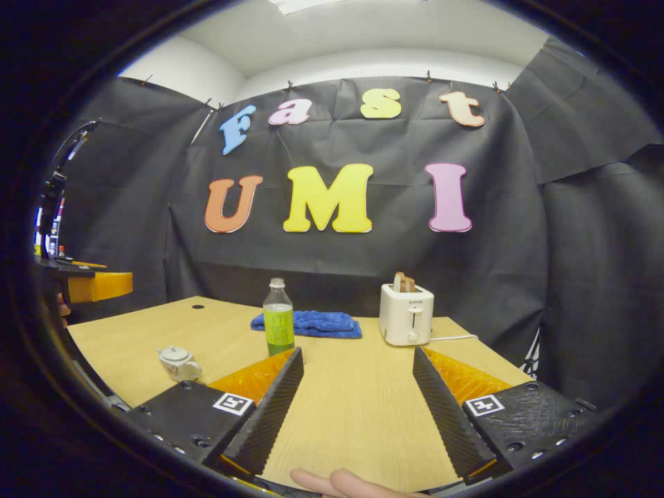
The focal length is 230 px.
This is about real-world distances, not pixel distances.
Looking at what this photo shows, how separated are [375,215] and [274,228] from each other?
1.351 feet

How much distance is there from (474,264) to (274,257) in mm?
765

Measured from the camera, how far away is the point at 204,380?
30.0 cm

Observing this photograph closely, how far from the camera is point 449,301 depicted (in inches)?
27.47

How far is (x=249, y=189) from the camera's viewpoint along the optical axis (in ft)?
3.193

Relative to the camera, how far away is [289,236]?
0.876 meters

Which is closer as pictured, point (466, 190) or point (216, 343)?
point (216, 343)

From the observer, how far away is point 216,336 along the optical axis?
0.528 meters

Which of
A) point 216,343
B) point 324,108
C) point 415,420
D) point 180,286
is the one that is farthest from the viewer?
point 180,286

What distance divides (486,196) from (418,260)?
0.375m

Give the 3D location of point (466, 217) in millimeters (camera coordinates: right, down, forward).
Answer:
(459, -128, 659)

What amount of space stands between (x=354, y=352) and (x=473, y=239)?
57.2 centimetres

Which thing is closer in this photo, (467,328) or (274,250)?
(467,328)

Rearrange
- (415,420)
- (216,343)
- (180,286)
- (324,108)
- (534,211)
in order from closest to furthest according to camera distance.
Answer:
(415,420) → (216,343) → (534,211) → (324,108) → (180,286)

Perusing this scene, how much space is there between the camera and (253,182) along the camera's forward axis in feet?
3.188

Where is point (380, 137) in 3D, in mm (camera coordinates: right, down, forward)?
(188, -540, 824)

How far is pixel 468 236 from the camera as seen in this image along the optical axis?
663mm

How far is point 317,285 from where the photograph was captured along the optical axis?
32.47 inches

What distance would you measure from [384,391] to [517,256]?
0.689 meters

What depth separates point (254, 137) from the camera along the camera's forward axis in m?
1.024

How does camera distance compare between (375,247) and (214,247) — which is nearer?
(375,247)

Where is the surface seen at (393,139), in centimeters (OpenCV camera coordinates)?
(24.0, -52.7, 80.5)

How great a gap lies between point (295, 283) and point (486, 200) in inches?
31.64
